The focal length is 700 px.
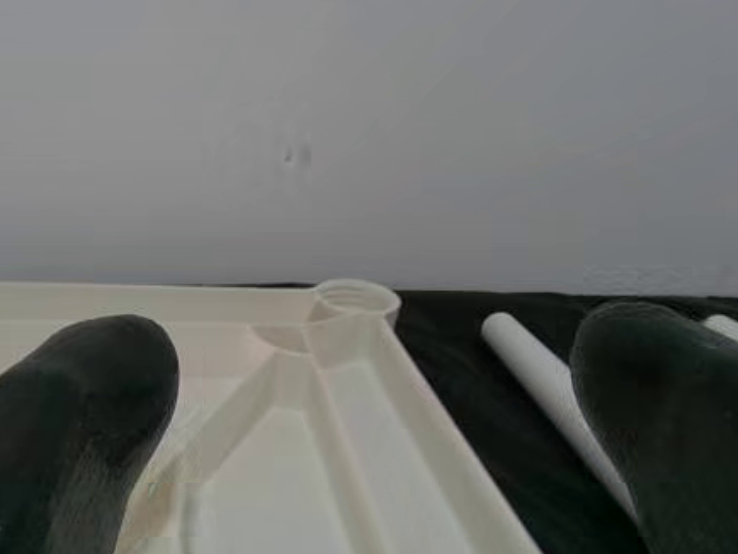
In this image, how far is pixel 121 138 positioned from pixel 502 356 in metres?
0.291

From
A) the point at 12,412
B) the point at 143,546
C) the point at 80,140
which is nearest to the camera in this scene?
the point at 12,412

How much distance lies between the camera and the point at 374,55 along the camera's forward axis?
1.609ft

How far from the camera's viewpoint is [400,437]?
0.349 meters

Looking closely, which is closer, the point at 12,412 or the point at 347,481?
the point at 12,412

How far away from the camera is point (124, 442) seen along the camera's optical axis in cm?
7.8

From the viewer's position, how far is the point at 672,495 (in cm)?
8.1

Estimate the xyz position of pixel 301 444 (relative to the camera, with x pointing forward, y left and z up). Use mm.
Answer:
(350, 34, -85)

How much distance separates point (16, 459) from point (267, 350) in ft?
1.164

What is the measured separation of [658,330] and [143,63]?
16.60 inches

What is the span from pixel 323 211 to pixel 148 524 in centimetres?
28.9

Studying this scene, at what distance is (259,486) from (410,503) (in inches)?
2.75

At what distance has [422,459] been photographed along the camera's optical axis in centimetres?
33.0

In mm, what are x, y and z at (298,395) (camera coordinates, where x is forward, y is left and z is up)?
(389, 40, -67)

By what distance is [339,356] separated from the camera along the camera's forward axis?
0.413 metres

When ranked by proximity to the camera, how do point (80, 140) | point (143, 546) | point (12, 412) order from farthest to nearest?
1. point (80, 140)
2. point (143, 546)
3. point (12, 412)

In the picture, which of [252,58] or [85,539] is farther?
[252,58]

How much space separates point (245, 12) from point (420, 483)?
0.318 m

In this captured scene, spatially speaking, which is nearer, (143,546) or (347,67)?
(143,546)

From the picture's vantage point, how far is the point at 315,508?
11.98 inches

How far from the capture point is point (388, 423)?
36.0cm

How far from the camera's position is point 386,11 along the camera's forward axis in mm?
482

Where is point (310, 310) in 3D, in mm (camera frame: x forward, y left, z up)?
(433, 37, -21)
